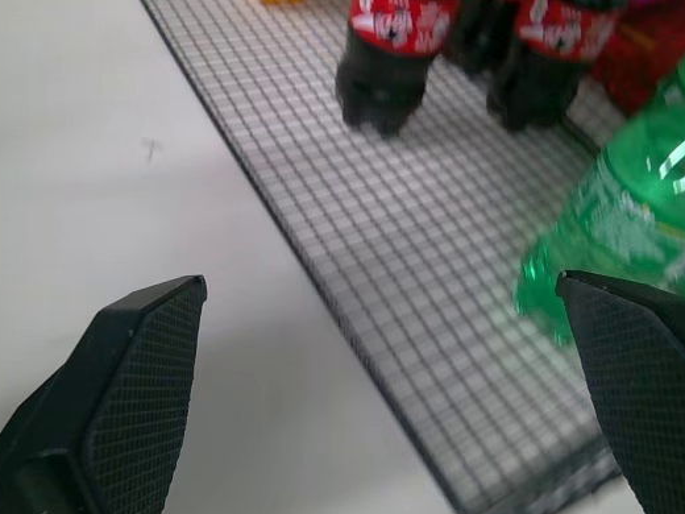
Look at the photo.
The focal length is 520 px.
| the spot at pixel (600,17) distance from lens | 31.4cm |
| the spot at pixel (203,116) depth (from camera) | 34.8cm |
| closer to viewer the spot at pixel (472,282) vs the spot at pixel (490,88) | the spot at pixel (472,282) |
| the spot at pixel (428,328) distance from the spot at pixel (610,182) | 11.7cm |
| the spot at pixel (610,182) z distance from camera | 21.5cm |
